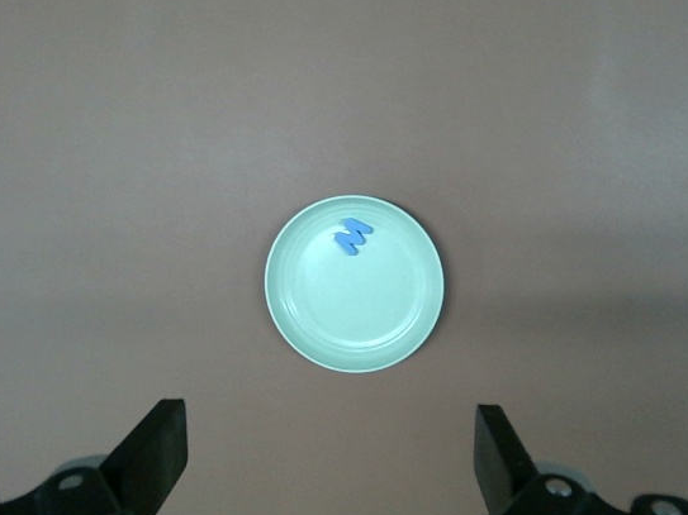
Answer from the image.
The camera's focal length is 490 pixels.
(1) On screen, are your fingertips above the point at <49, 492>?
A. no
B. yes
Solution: B. yes
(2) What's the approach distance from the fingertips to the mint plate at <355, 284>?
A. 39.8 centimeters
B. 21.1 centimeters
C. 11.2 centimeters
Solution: A. 39.8 centimeters
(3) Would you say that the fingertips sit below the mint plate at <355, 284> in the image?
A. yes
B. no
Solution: A. yes
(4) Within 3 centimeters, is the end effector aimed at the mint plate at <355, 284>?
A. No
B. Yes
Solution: B. Yes
